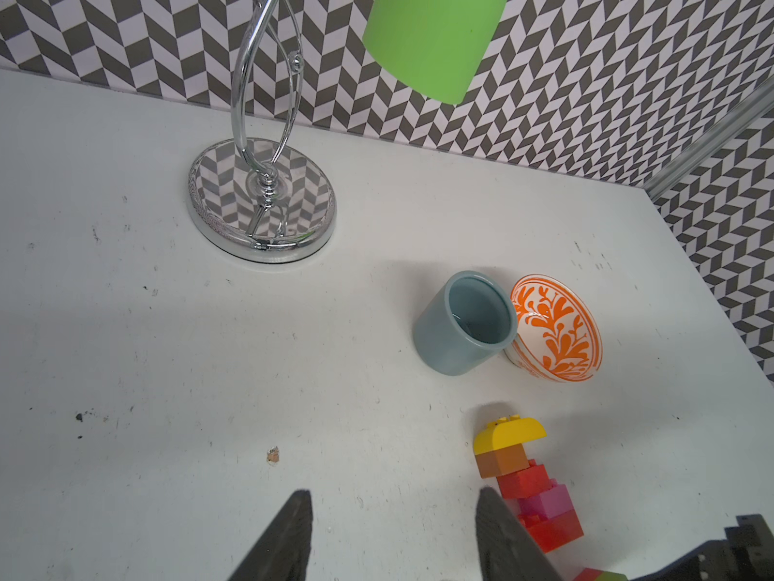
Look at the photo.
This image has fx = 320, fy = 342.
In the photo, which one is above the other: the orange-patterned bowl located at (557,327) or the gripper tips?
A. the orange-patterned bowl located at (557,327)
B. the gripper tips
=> A
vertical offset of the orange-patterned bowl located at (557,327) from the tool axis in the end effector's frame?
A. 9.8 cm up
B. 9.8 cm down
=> B
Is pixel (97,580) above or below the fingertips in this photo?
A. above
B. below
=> B
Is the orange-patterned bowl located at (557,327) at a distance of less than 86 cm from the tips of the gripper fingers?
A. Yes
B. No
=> A
